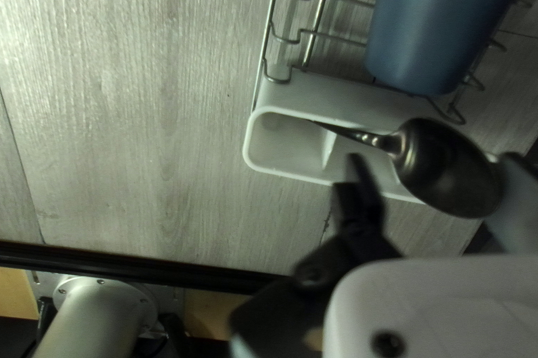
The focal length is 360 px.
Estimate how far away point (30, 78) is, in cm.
29.9
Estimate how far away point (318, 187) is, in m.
0.361
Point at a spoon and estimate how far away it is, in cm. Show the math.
Location: (446, 171)
Edges: (397, 175), (436, 121)
Size in pixels = √((436 - 397)² + (175 - 121)²) = 67 px
True size ≈ 2.8 cm
Depth = focal length × true size / size in pixels = 360 × 2.8 / 67 = 15.0 cm
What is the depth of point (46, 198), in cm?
37.2
